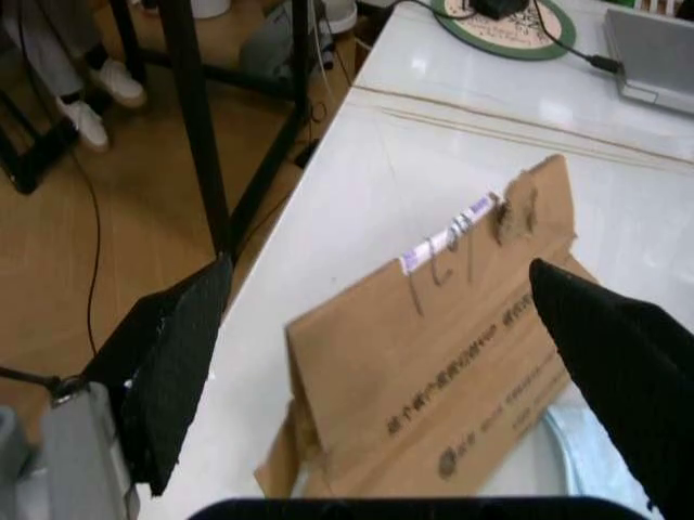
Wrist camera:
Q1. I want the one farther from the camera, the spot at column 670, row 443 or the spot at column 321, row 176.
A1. Looks like the spot at column 321, row 176.

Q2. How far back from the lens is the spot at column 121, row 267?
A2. Approximately 120.2 cm.

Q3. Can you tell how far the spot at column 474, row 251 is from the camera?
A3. 19.7 cm, roughly.

